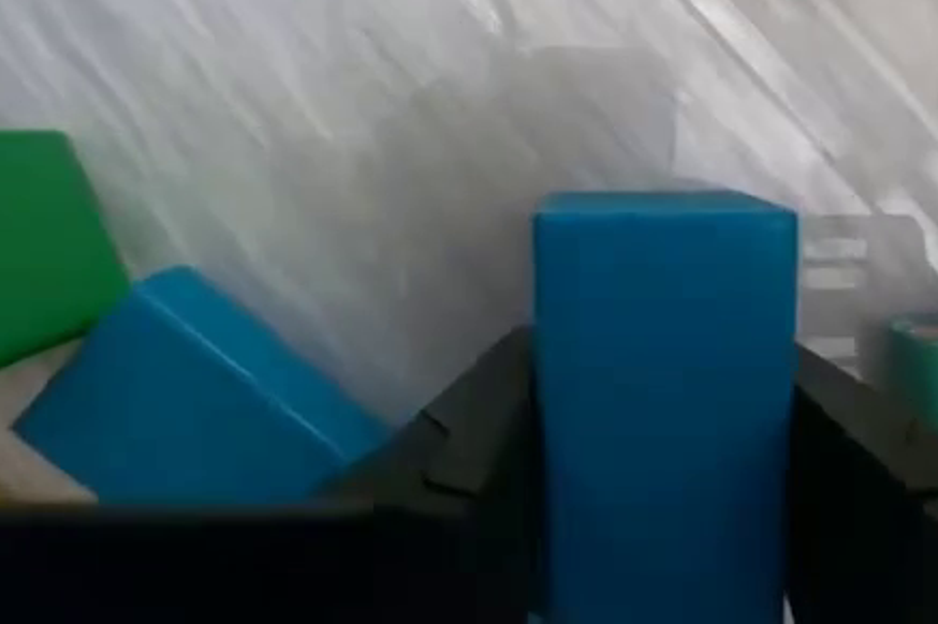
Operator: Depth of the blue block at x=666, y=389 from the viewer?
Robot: It's 80 mm away.
